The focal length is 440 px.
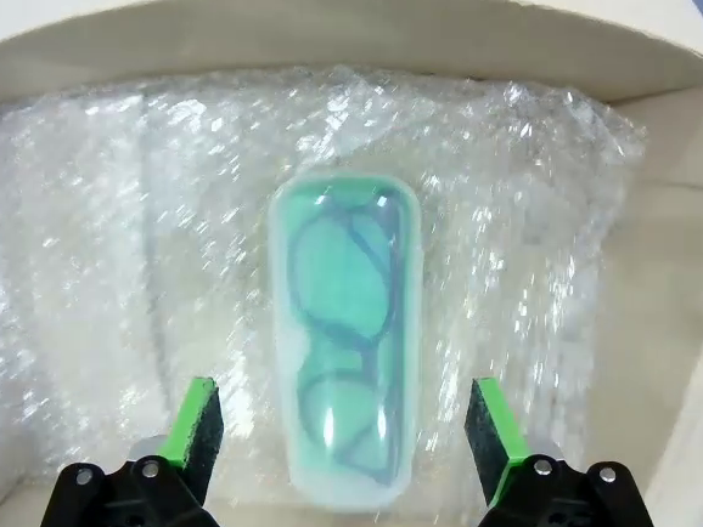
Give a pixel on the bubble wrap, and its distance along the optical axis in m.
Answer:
(111, 222), 0.196 m

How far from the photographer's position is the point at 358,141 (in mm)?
185

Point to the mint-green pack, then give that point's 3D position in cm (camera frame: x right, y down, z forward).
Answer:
(347, 345), at (-0.2, 3.6, 18.9)

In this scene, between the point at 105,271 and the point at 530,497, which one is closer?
the point at 530,497

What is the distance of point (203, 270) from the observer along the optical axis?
7.89 inches

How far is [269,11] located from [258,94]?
0.231ft

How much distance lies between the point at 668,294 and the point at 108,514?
195 mm

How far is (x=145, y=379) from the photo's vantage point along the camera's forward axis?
214mm

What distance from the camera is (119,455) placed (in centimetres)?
22.4

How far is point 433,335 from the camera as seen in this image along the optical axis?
0.20 metres

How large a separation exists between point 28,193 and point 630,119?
297 mm

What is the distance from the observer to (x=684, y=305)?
0.13 metres

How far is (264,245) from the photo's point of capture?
19.8 centimetres

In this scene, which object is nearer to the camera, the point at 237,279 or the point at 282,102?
the point at 282,102

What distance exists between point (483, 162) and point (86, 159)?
0.623 feet

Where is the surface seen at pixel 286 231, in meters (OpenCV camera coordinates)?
(-0.027, -0.014, 0.184)

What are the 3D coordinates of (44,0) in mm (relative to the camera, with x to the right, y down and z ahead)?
(-96, -84, 96)

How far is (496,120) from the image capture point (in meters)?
0.18

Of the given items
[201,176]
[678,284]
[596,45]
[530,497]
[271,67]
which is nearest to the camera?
[530,497]
